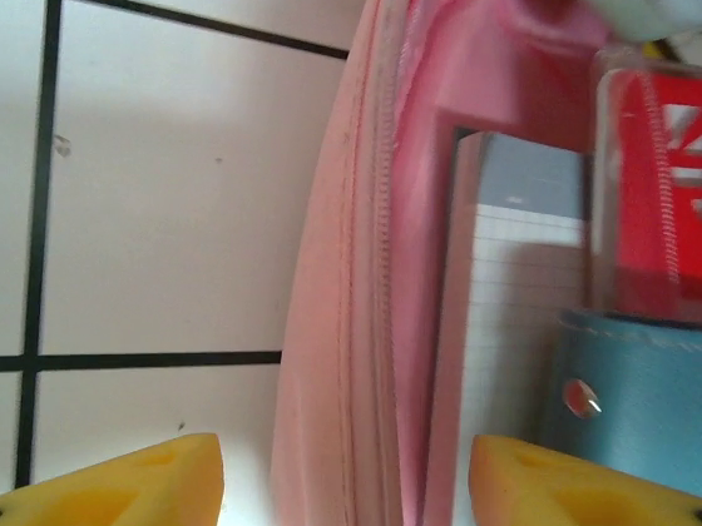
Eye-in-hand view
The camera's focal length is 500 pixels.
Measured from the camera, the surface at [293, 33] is 162 millimeters away.
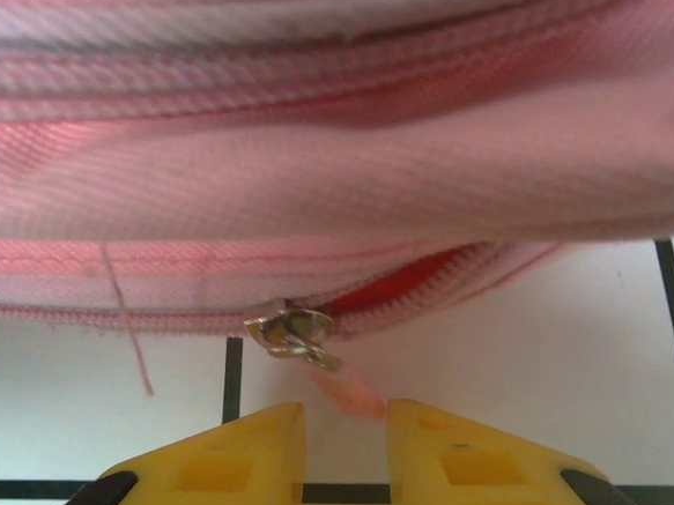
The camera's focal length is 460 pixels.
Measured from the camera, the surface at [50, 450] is 102 millimeters away.
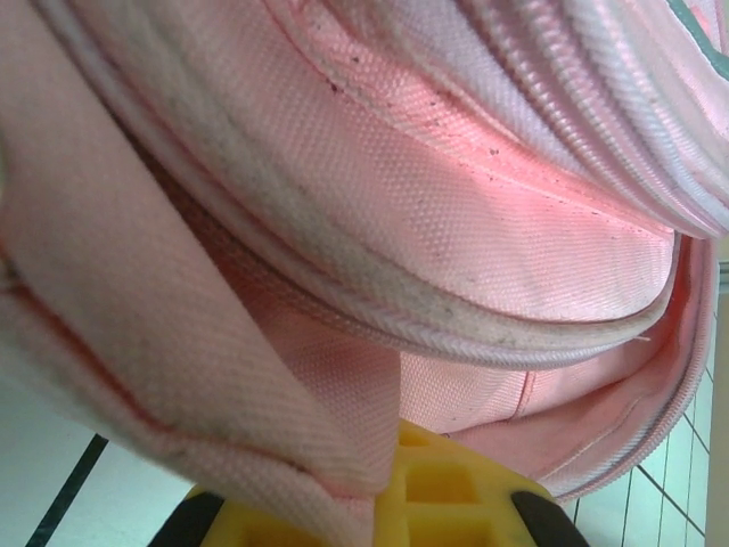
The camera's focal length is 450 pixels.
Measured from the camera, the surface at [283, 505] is 56 millimeters away.
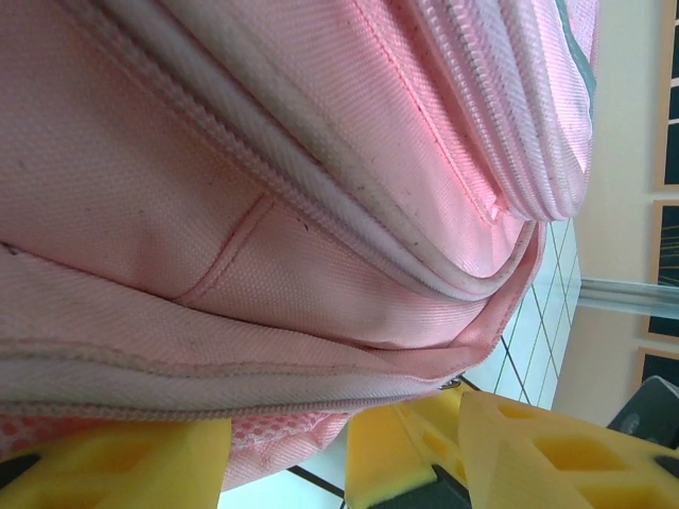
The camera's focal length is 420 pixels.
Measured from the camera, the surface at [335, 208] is 85 millimeters away.
